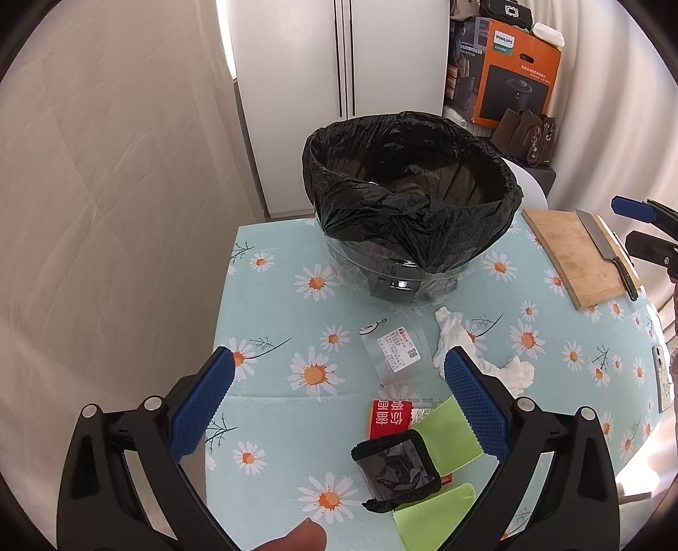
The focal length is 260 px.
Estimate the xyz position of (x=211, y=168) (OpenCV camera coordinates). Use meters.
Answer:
(-0.420, -0.354, 0.742)

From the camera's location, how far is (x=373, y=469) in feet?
0.598

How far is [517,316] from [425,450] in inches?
10.05

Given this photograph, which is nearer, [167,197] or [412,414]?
[412,414]

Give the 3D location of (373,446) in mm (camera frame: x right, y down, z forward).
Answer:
(32, 158, 203)

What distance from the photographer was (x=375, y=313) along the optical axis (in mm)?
346

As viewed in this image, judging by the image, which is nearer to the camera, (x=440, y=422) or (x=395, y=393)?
(x=440, y=422)

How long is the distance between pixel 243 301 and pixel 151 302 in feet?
0.856

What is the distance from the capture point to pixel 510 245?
0.412m

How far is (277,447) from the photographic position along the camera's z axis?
0.799 feet

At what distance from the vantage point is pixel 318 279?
1.261 ft

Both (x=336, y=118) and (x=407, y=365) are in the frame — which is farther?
(x=336, y=118)

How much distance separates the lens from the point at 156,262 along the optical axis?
18.53 inches

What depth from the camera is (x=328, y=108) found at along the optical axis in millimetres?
1070

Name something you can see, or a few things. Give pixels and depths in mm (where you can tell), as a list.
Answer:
- red packet [390, 417]: 255 mm
- cleaver [603, 246]
- clear labelled wrapper [396, 347]
- black pouch [396, 468]: 178 mm
- wooden cutting board [580, 254]
- crumpled white tissue [456, 334]: 297 mm

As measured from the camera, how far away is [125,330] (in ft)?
1.134

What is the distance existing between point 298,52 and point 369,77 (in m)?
0.348

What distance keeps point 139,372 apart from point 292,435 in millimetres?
341
